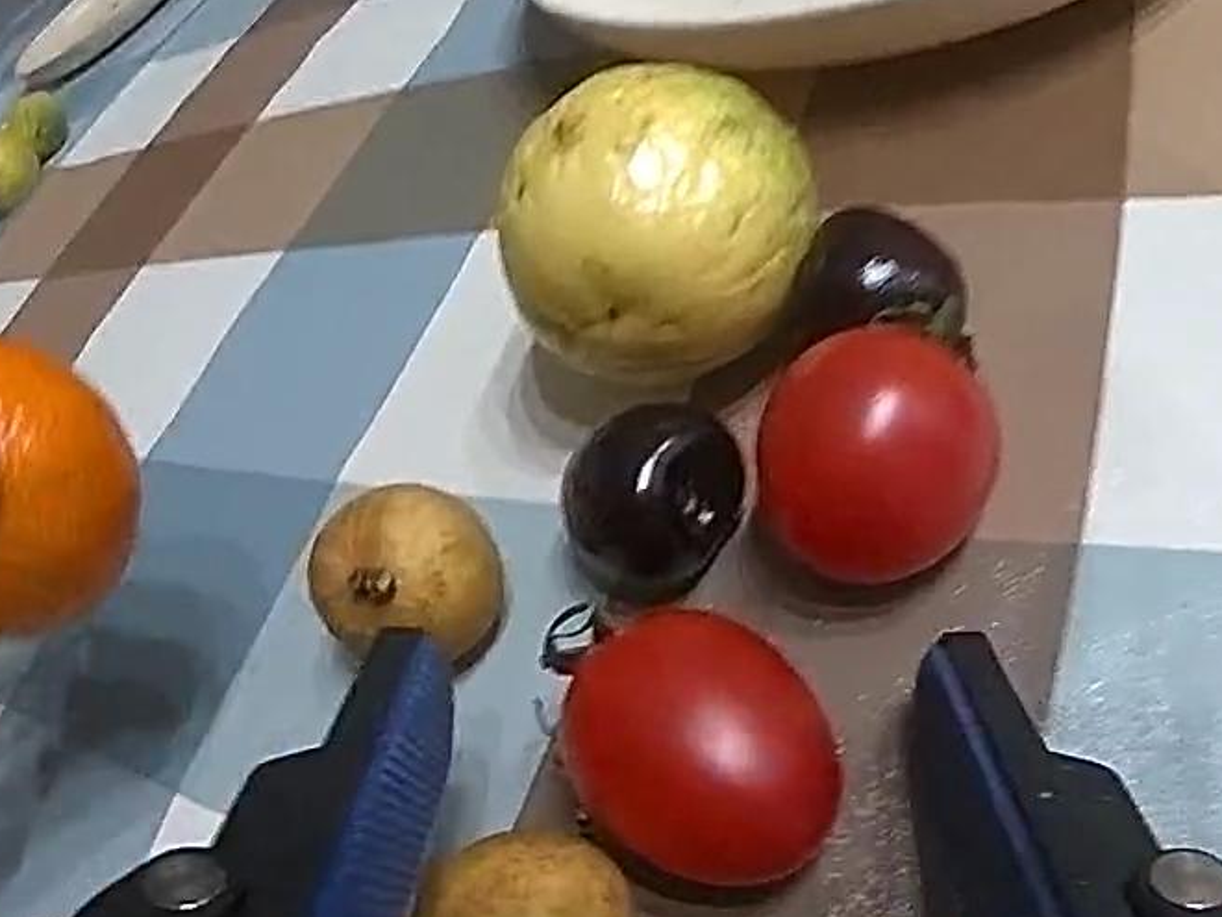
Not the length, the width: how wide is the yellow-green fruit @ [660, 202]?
4.4 cm
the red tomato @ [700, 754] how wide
3.3 cm
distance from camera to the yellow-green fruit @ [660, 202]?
15.2 cm
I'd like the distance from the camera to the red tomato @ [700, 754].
11.4 cm
